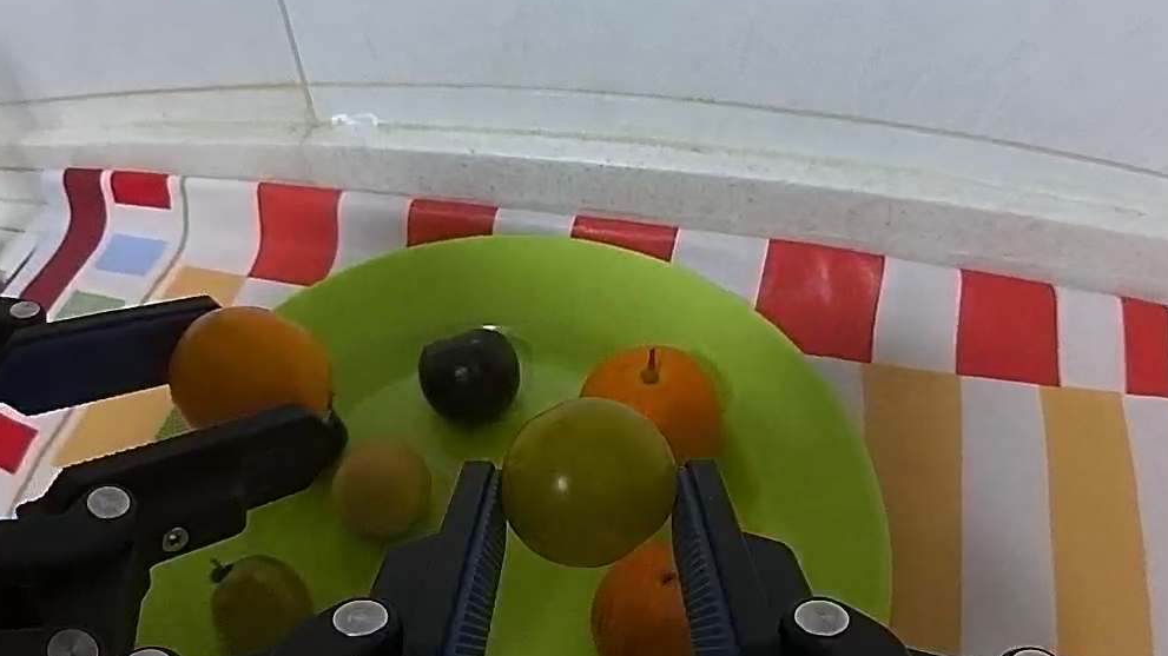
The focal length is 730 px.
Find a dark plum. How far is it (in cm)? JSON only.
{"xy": [468, 373], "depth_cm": 20.9}
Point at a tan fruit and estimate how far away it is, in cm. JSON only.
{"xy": [383, 489], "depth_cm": 18.9}
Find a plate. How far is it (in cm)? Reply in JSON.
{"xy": [813, 477], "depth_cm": 18.9}
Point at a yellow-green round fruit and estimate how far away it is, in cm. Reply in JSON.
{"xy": [589, 495], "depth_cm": 11.1}
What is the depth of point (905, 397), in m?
0.225
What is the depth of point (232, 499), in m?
0.106
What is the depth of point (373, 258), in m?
0.252
